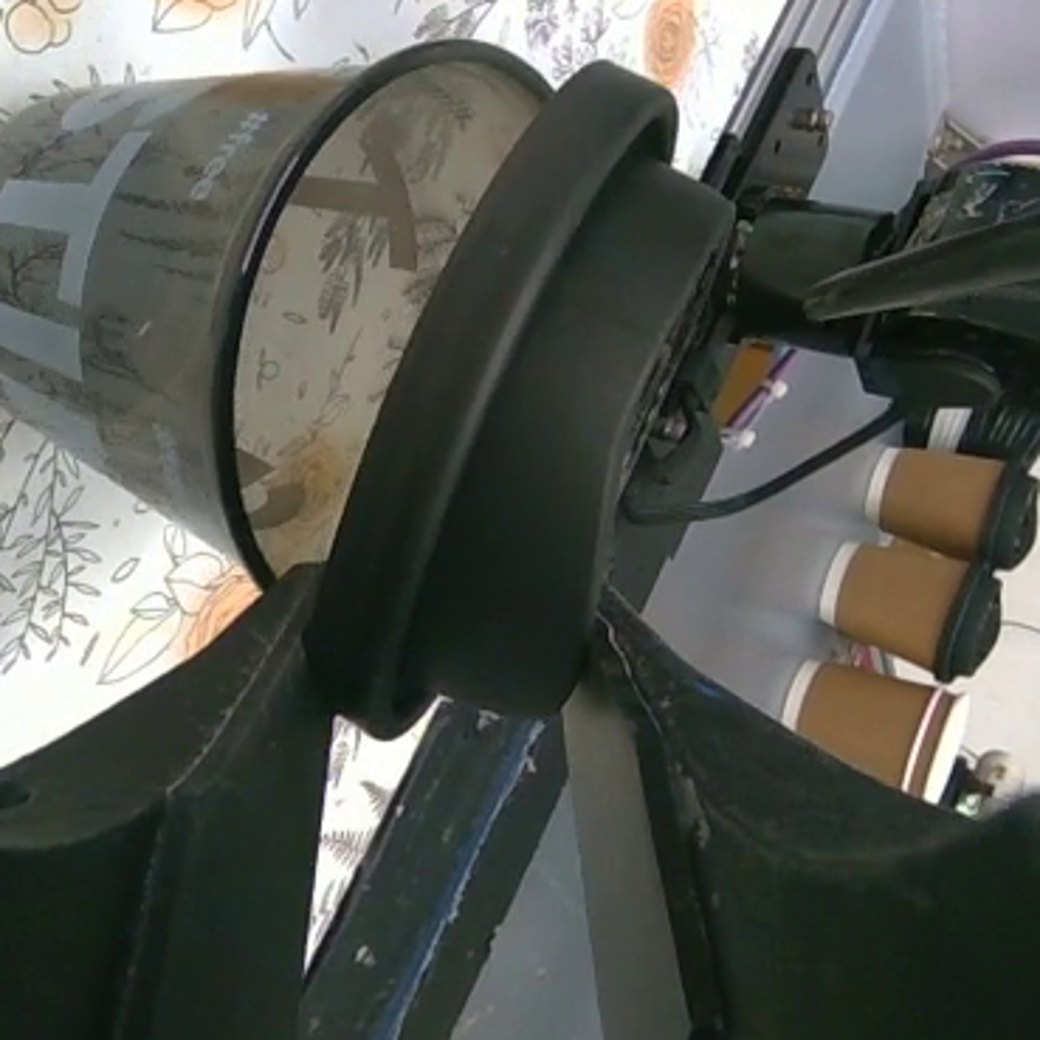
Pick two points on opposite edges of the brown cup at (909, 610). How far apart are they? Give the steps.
Real span ≈ 7.6 cm
Opposite edges: (891, 651), (936, 553)
Span in pixels = √((936 − 891)² + (651 − 553)²) = 108 px
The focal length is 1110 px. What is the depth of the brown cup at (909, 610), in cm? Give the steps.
Distance = focal length × real span ÷ span in pixels = 1110 × 7.6 ÷ 108 = 78.1 cm
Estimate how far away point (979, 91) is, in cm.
71.7
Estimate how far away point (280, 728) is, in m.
0.105
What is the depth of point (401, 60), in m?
0.144
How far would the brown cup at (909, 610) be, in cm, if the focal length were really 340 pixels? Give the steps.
Distance = focal length × real span ÷ span in pixels = 340 × 7.6 ÷ 108 = 23.9 cm
